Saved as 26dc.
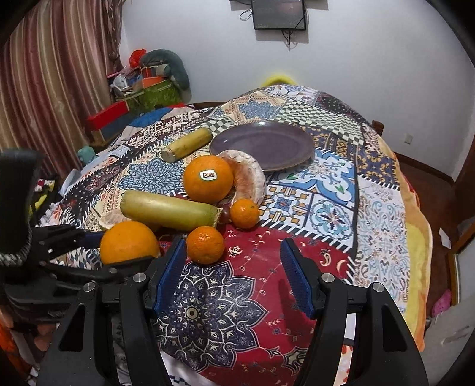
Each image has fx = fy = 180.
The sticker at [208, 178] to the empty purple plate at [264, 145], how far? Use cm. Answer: Roughly 16.7 cm in a straight line.
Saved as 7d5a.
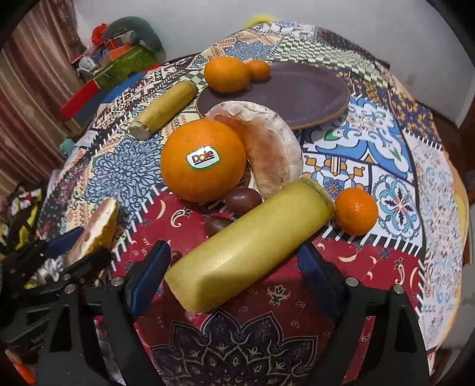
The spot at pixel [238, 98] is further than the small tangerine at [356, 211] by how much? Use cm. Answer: I'd say 12.6 cm.
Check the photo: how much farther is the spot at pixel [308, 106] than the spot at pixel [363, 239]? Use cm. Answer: 7.6 cm.
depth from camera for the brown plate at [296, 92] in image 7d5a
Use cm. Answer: Close to 20.0 cm.
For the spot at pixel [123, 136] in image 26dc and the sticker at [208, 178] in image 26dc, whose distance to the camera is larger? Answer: Probably the spot at pixel [123, 136] in image 26dc.
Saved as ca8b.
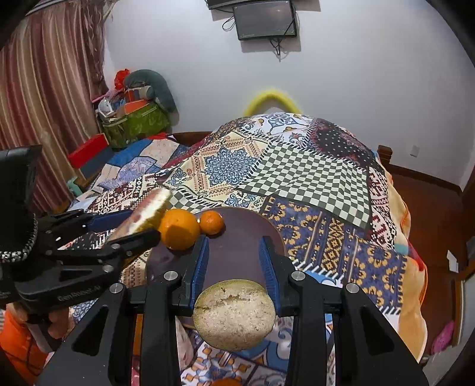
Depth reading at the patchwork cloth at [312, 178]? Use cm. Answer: 36.1 cm.
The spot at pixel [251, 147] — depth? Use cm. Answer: The spot at pixel [251, 147] sits about 46.0 cm away.
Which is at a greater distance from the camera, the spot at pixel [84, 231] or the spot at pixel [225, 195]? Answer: The spot at pixel [225, 195] sits farther back.
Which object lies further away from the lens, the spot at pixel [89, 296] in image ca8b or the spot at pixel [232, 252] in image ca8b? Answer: The spot at pixel [232, 252] in image ca8b, by depth.
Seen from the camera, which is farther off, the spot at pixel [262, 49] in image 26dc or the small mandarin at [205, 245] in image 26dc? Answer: The spot at pixel [262, 49] in image 26dc is more distant.
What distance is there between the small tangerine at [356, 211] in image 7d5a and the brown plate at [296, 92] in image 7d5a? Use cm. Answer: Roughly 18.0 cm.
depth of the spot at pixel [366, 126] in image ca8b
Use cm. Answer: Close to 101.2 cm.
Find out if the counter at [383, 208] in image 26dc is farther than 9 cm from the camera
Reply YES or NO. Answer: YES
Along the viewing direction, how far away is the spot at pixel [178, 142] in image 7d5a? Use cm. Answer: The spot at pixel [178, 142] in image 7d5a sits about 12.0 cm away.
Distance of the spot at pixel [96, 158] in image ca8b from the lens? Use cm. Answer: Around 88.6 cm.
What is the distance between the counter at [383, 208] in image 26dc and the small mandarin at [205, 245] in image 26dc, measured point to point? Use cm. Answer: It's about 26.3 cm.
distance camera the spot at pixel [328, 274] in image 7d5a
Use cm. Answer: Its depth is about 7.2 cm.
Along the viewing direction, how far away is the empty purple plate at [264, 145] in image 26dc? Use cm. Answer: Around 33.6 cm.
